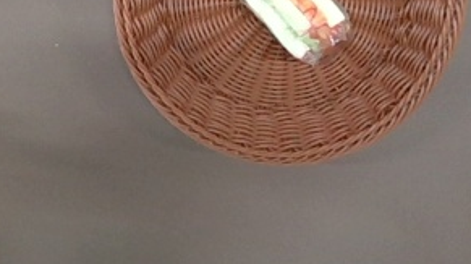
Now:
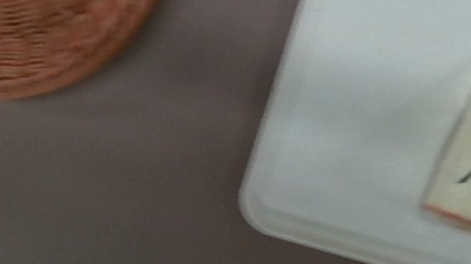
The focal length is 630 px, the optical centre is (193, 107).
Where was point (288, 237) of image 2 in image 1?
out of view
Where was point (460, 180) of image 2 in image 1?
out of view
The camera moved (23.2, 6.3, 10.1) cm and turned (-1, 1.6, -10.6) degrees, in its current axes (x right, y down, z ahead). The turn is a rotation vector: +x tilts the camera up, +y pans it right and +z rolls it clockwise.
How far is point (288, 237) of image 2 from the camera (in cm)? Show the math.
Match in image 1: out of view, so can't triangulate
Depth by eye: about 52.5 cm
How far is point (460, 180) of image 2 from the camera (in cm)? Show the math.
Match in image 1: out of view, so can't triangulate
Depth by eye: about 46.0 cm
